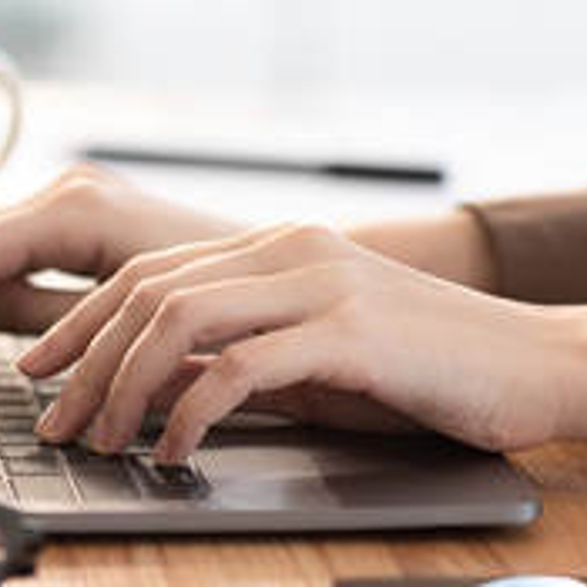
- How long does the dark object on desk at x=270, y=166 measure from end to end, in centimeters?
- 14.4 centimeters.
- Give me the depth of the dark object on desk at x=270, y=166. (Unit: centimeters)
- 132.9 centimeters.
